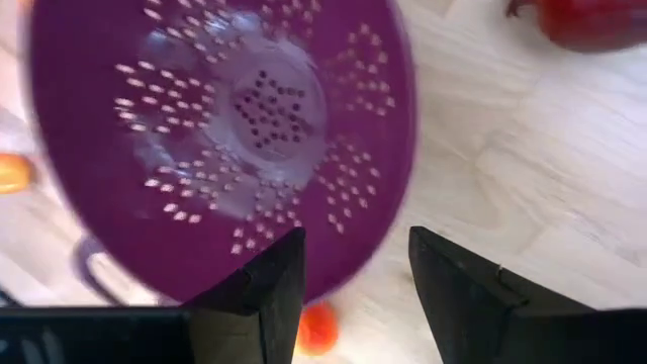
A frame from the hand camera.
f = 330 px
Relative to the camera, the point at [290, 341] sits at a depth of 0.082 m.
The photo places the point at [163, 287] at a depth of 0.141 m.
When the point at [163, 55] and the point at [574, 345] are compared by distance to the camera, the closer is the point at [574, 345].
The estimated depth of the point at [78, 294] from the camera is 0.279 m.
